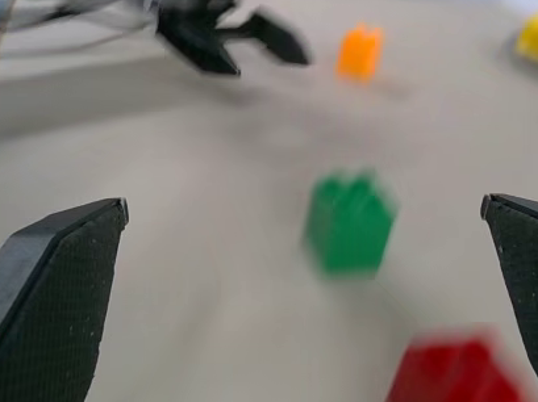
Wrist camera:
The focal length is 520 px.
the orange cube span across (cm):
3.8
